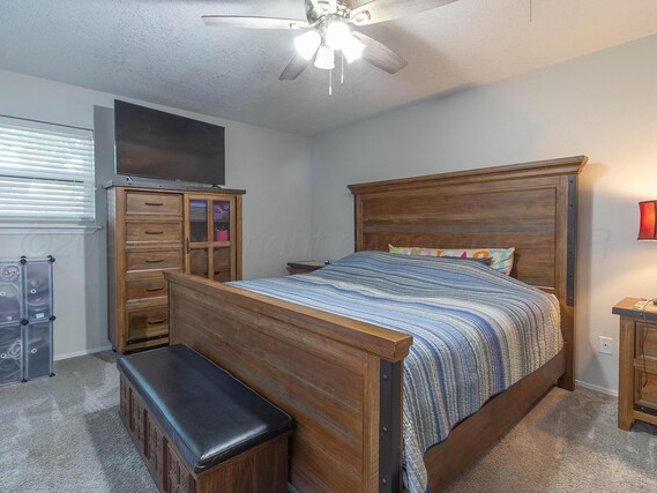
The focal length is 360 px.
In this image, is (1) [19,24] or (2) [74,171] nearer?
(1) [19,24]

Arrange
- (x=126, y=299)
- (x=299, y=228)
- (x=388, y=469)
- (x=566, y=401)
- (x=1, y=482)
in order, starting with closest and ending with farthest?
(x=388, y=469) < (x=1, y=482) < (x=566, y=401) < (x=126, y=299) < (x=299, y=228)

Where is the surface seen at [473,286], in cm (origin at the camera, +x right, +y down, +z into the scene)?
(93, 26, 233)

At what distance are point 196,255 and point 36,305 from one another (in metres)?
1.24

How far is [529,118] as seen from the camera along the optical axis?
279 centimetres

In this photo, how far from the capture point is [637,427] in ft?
6.75

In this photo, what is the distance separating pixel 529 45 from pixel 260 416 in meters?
2.71

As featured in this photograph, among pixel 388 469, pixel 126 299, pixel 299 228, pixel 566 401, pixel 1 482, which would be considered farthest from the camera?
pixel 299 228

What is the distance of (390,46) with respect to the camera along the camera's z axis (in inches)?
93.9

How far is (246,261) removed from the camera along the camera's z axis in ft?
13.6

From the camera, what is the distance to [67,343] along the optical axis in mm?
2959

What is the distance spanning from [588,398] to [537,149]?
1780 mm

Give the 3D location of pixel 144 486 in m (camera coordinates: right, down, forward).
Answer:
(-0.80, 1.04, 1.51)

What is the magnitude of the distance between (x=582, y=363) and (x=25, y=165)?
448 centimetres

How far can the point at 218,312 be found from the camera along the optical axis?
6.10ft

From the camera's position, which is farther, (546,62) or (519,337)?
(546,62)

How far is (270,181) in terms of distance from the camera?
4.29m

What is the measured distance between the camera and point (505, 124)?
2906mm

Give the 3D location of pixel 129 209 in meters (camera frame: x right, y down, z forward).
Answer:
(-1.62, -0.30, 2.83)

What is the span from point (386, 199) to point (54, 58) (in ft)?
9.38

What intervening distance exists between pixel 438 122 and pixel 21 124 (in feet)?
11.4

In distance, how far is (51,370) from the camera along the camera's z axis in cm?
260
